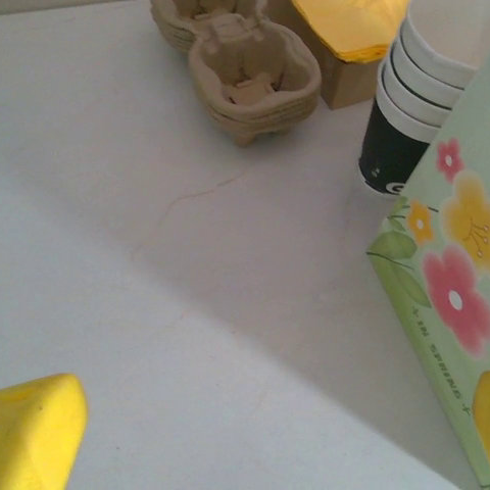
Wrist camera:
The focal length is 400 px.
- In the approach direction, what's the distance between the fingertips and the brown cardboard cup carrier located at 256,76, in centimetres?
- Approx. 35.5 cm
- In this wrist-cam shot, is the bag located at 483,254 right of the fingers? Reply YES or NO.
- YES
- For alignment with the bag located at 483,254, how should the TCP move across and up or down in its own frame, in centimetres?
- Right by 10.7 cm and down by 2.2 cm
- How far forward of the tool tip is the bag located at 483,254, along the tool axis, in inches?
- Approx. 4.5 in
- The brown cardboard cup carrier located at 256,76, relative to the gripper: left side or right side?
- Left
